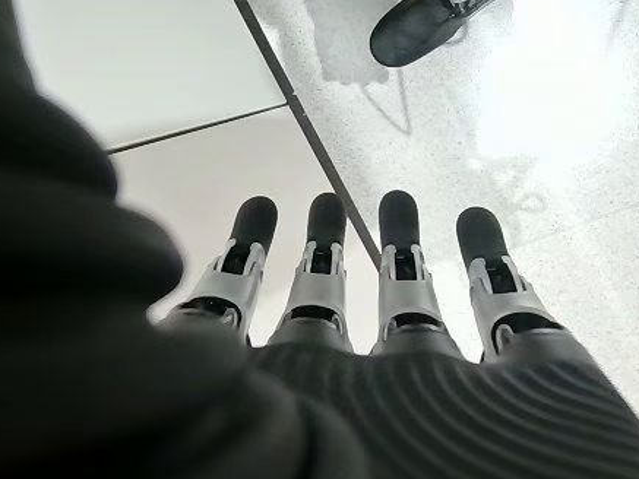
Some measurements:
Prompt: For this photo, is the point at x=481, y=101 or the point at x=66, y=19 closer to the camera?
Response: point at x=66, y=19

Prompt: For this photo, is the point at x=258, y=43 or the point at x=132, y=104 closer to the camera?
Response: point at x=132, y=104

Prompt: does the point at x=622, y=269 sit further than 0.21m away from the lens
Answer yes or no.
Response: yes

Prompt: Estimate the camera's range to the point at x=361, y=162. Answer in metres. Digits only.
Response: 0.568

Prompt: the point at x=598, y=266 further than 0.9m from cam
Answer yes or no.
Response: no

